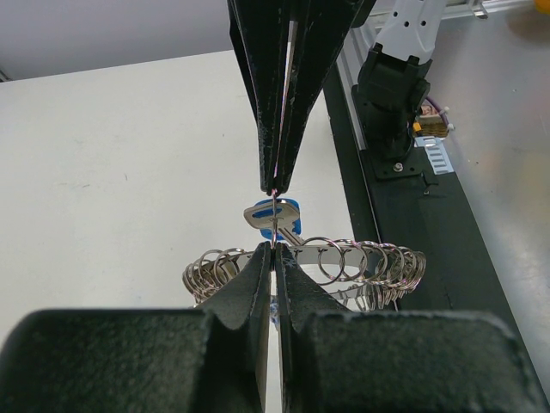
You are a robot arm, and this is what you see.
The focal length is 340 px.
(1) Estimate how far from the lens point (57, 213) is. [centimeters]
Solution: 52.8
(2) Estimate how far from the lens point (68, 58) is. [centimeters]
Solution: 72.1
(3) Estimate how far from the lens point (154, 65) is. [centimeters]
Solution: 67.6
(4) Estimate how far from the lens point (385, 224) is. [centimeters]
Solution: 46.7
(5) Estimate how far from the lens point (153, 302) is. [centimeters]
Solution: 44.7
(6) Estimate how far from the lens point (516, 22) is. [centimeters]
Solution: 63.2
